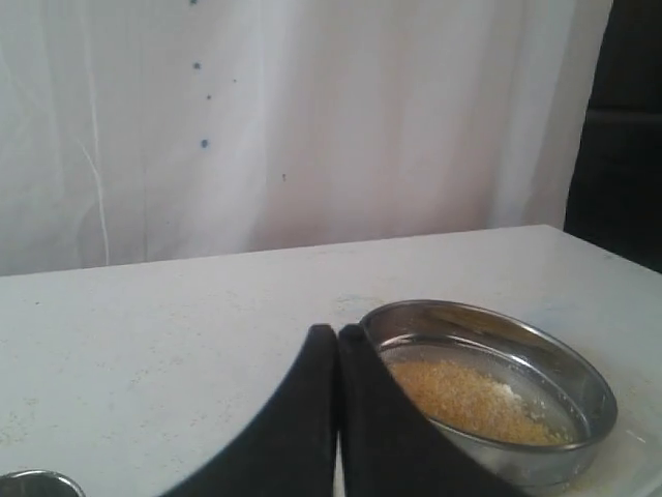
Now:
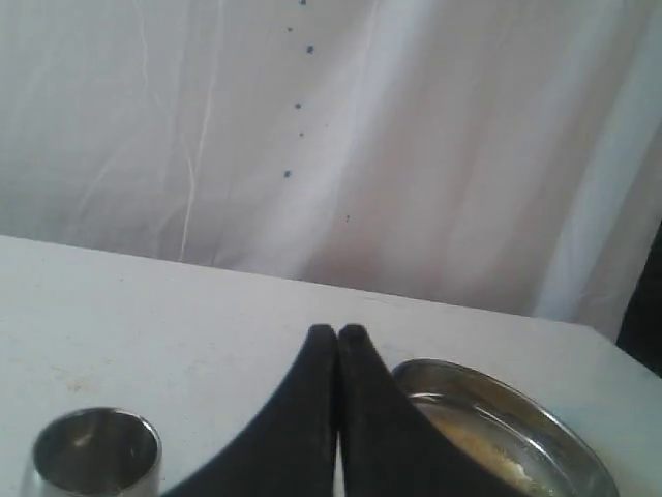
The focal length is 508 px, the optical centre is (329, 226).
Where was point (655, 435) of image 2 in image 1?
[632, 316]
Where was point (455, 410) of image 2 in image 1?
[432, 346]
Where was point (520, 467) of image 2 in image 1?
[508, 387]
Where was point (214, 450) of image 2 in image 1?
[175, 469]
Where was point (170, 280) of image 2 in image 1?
[96, 289]
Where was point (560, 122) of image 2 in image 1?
[475, 21]
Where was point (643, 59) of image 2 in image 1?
out of view
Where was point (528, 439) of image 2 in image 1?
[510, 356]
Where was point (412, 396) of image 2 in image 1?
[385, 344]
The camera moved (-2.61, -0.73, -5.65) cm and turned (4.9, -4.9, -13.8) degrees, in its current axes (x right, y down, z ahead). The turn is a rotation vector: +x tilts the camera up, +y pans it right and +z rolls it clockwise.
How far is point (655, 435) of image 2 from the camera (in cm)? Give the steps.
In image 1: (632, 316)
Lens distortion: small
Without the rotation = (632, 316) rotated by (-4.9, 4.9, 13.8) degrees = (664, 449)
Disparity in y = 449 - 435 = 14 px
Pixels from centre = 449 - 226 = 223 px
Depth = (focal length · move down - pixels from centre · move ahead) / disparity = (508 · (-0.73) - 223 · (-5.65)) / 14 = (-370.84 - (-1259.95)) / 14 = 889.11 / 14 = 63.5 cm
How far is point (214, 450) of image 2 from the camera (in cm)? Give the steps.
In image 1: (175, 469)
Lens distortion: small
Without the rotation = (175, 469) rotated by (-4.9, 4.9, 13.8) degrees = (157, 477)
Disparity in x = 157 - 214 = -57 px
Pixels from centre = 157 - 329 = -172 px
Depth = (focal length · move right - pixels from centre · move ahead) / disparity = (508 · (-2.61) - (-172) · (-5.65)) / (-57) = (-1325.88 - 971.8) / (-57) = -2297.68 / (-57) = 40.3 cm
